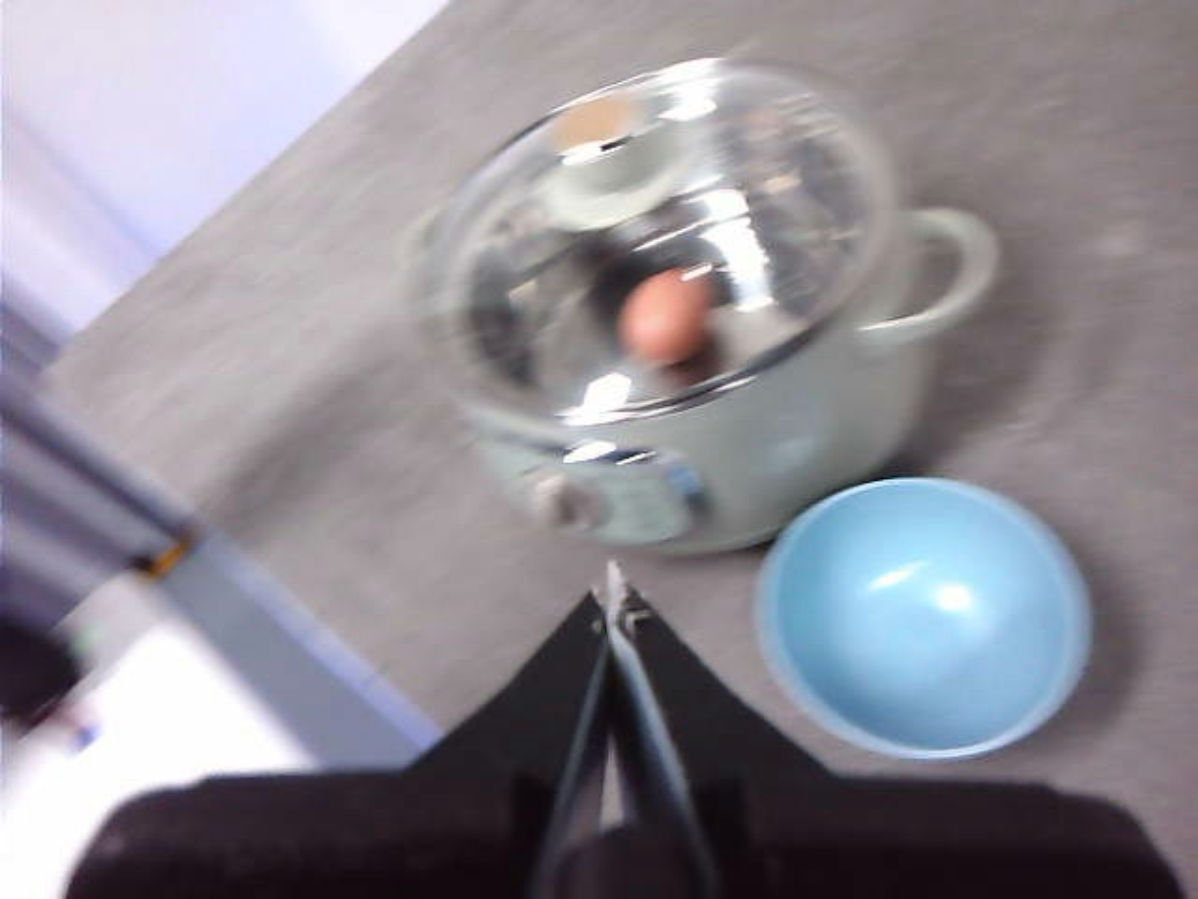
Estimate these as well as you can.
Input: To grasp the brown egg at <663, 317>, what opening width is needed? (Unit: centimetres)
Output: The physical width of the brown egg at <663, 317> comes out to 4.6 centimetres.
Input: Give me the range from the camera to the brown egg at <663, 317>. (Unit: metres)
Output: The brown egg at <663, 317> sits 0.435 metres from the camera.
